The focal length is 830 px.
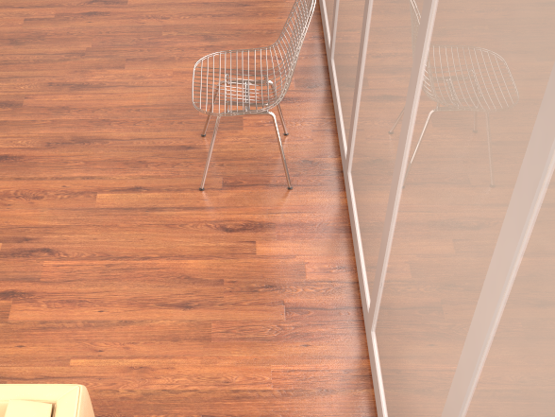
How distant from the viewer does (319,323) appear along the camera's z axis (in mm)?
3583

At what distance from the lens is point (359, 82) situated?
3848 mm

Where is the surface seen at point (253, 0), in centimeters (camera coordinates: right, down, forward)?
(-17, -133, 570)

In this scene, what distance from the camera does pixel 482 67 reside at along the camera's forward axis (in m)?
2.00

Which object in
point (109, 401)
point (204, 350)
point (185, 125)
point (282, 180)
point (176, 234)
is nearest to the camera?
point (109, 401)

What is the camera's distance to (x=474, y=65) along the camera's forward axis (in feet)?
6.79

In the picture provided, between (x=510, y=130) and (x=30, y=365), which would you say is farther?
(x=30, y=365)

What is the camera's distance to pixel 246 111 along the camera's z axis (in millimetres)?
4077

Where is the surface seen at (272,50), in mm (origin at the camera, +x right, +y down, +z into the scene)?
(-40, -936, 5241)

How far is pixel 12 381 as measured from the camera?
328 cm

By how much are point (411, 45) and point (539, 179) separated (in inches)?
50.5

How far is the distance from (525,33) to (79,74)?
12.1 ft

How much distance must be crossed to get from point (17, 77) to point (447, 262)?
3.50 metres

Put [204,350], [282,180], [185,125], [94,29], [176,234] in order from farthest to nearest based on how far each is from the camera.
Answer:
[94,29] > [185,125] > [282,180] > [176,234] > [204,350]

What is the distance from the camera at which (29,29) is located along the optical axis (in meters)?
5.39

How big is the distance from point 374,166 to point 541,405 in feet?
6.46

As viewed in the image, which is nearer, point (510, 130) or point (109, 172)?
point (510, 130)

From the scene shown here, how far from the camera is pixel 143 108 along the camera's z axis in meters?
4.76

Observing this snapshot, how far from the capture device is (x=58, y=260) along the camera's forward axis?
382 centimetres

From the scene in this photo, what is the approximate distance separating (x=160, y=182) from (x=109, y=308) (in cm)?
89

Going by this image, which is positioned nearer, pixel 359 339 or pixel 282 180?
pixel 359 339

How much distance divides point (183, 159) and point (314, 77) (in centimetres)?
105

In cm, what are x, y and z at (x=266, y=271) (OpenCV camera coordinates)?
(-5, 29, 381)
